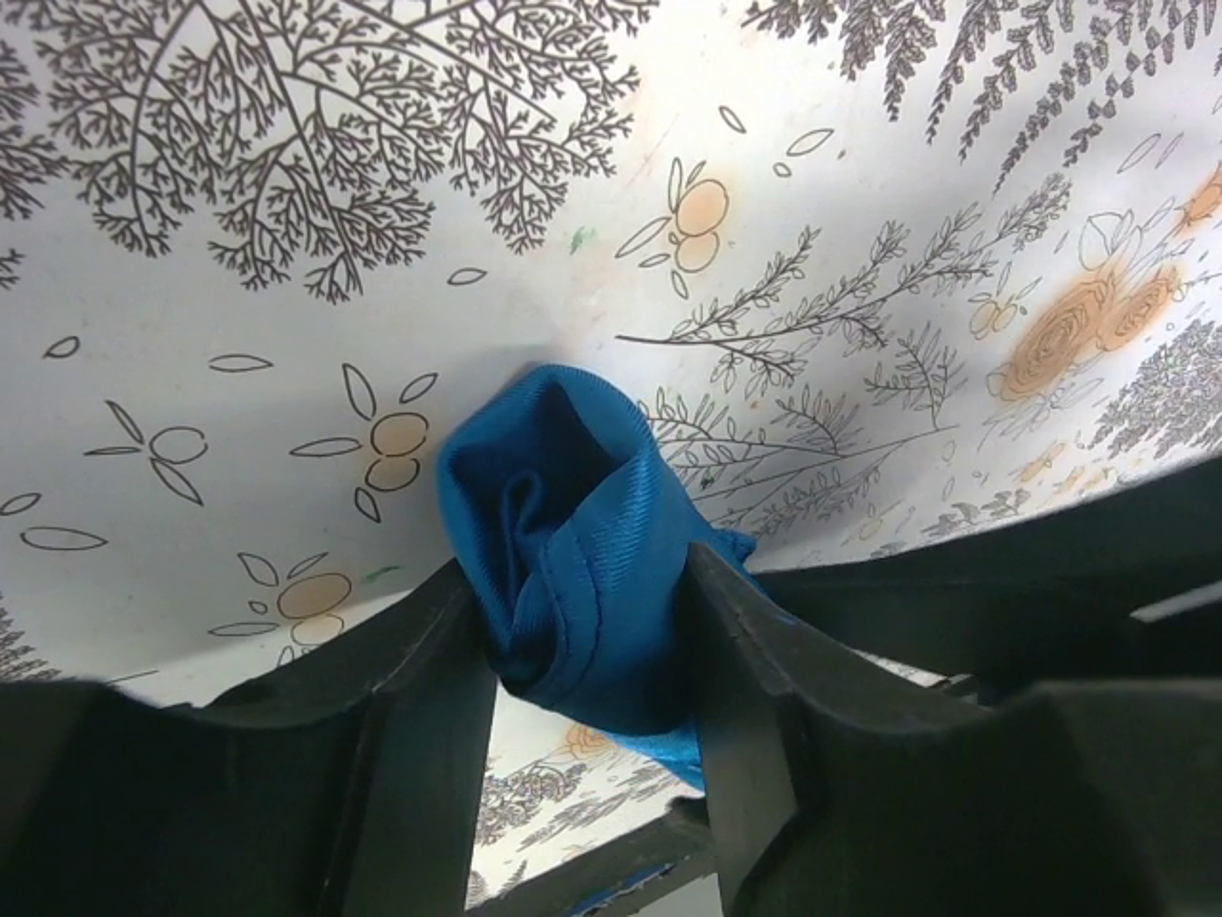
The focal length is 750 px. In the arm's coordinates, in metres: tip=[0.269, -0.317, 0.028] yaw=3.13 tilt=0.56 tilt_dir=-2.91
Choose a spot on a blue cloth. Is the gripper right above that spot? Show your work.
Blue cloth: at (510, 478)
Where the gripper would land: (562, 521)
Error right in the image ≈ -0.014 m
Error up in the image ≈ 0.027 m
Image right, in the arm's axes = (cos(yaw), sin(yaw)) = (cos(3.13), sin(3.13)) = (-1.000, 0.012)
Image up, in the arm's axes = (-sin(yaw), cos(yaw)) = (-0.012, -1.000)
Move = error right * image right + error up * image up = -0.014 * (-1.000, 0.012) + 0.027 * (-0.012, -1.000) = (0.014, -0.027) m
New position = tip + move = (0.269, -0.317) + (0.014, -0.027) = (0.283, -0.344) m
Distance to move = sqrt(0.014^2 + (-0.027)^2) = 0.030 m
Lined up (within 0.02 m)? 0.030 >= 0.02, so no
